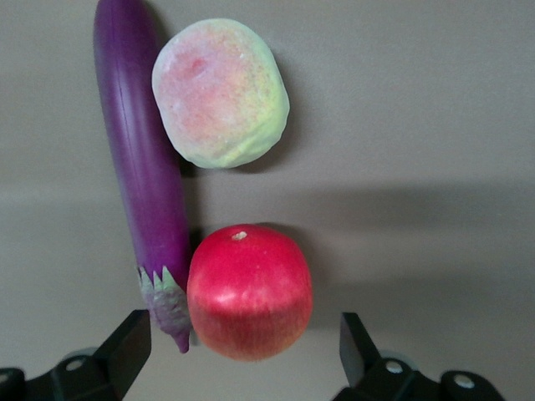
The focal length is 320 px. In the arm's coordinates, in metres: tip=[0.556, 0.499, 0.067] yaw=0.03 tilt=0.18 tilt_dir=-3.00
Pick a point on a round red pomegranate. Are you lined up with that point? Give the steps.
Round red pomegranate: pixel (249, 286)
Going straight down, the gripper lands at: (248, 319)
Gap right in the picture ≈ 0.001 m
Gap up in the picture ≈ 0.018 m
Picture right, in the arm's axes = (cos(yaw), sin(yaw)) = (cos(0.03), sin(0.03)) = (1.000, 0.030)
Picture up, in the arm's axes = (-sin(yaw), cos(yaw)) = (-0.030, 1.000)
Move = gap right × picture right + gap up × picture up = 0.001 × (1.000, 0.030) + 0.018 × (-0.030, 1.000) = (0.000, 0.018) m
New position = tip + move = (0.556, 0.499) + (0.000, 0.018) = (0.556, 0.517) m
Distance to move = √(0.000² + 0.018²) = 0.018 m
Lined up (within 0.02 m)? 0.018 < 0.02, so yes
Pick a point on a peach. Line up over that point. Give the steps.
Peach: pixel (221, 96)
Going straight down, the gripper lands at: (248, 319)
Gap right in the picture ≈ -0.012 m
Gap up in the picture ≈ 0.110 m
Picture right, in the arm's axes = (cos(yaw), sin(yaw)) = (cos(0.03), sin(0.03)) = (1.000, 0.030)
Picture up, in the arm's axes = (-sin(yaw), cos(yaw)) = (-0.030, 1.000)
Move = gap right × picture right + gap up × picture up = -0.012 × (1.000, 0.030) + 0.110 × (-0.030, 1.000) = (-0.015, 0.110) m
New position = tip + move = (0.556, 0.499) + (-0.015, 0.110) = (0.541, 0.609) m
Distance to move = √((-0.015)² + 0.110²) = 0.111 m
Lined up to begin with (within 0.02 m)? 0.111 ≥ 0.02, so no
